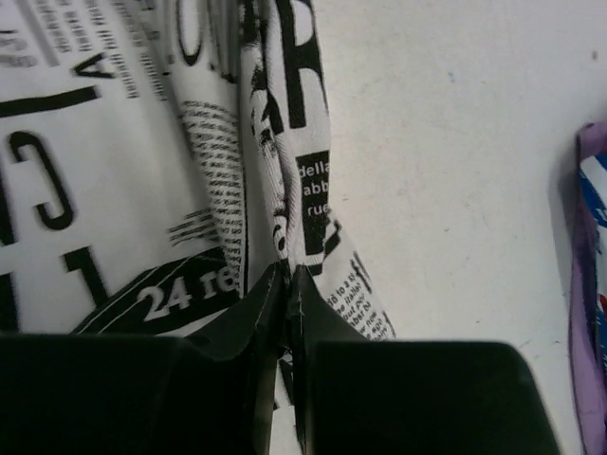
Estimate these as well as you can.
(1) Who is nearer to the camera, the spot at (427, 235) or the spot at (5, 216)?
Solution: The spot at (5, 216)
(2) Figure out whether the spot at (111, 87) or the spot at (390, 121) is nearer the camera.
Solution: The spot at (111, 87)
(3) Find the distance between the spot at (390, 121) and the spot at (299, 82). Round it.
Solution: 10 cm
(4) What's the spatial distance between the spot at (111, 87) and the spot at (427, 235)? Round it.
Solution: 19 cm
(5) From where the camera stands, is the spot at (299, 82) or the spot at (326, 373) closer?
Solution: The spot at (326, 373)
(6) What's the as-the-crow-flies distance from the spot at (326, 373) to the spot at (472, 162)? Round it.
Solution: 24 cm
